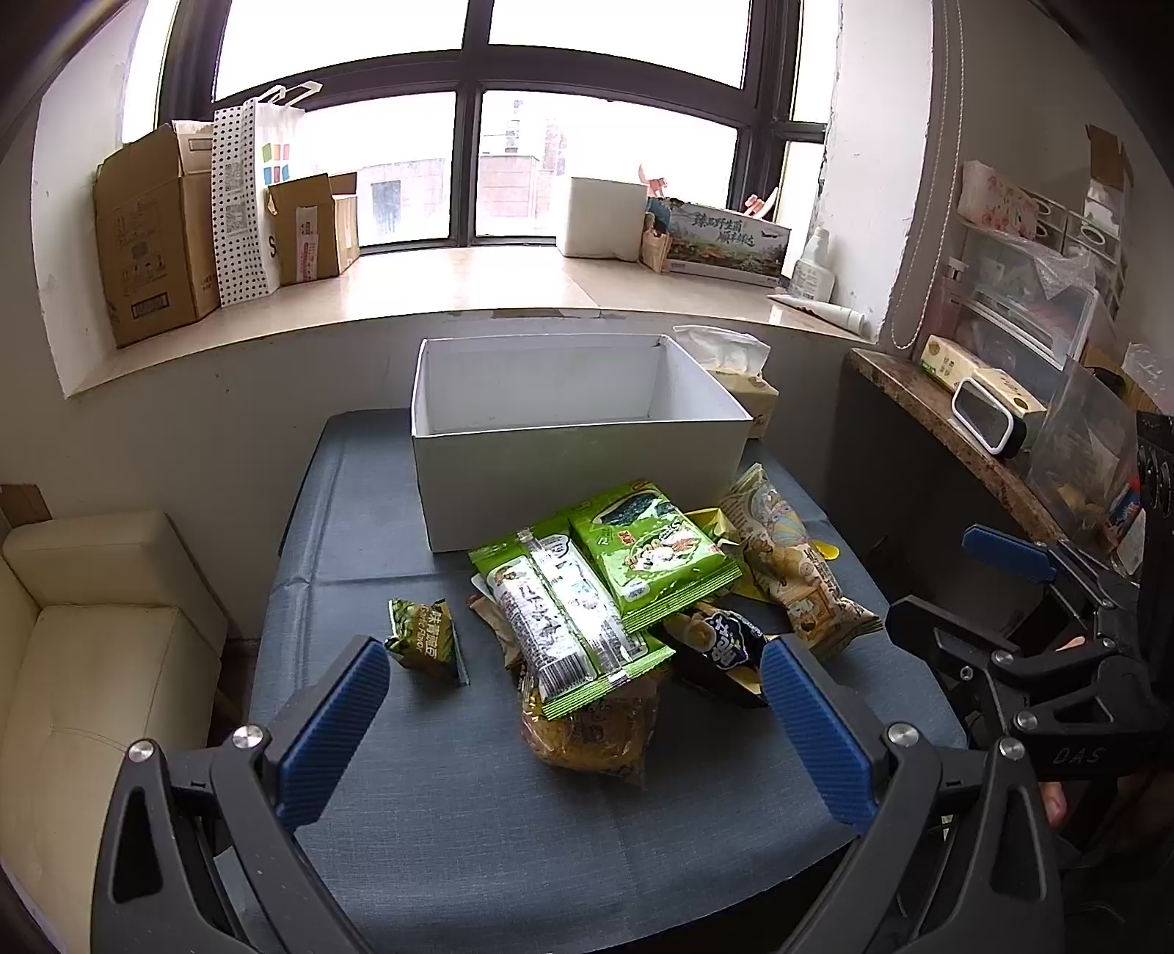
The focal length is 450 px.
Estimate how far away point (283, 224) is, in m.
0.573
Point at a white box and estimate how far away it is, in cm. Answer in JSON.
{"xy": [552, 442], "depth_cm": 33.7}
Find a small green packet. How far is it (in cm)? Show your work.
Pixel: (658, 564)
Endpoints: (601, 573), (693, 523)
Span in the image = sqrt((693 - 601)^2 + (573 - 523)^2) = 105 px
True span: about 7.0 cm
Depth = focal length * true span / span in the image = 450 * 7.0 / 105 = 30.0 cm
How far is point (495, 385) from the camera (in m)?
0.504
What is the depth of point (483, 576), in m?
0.311
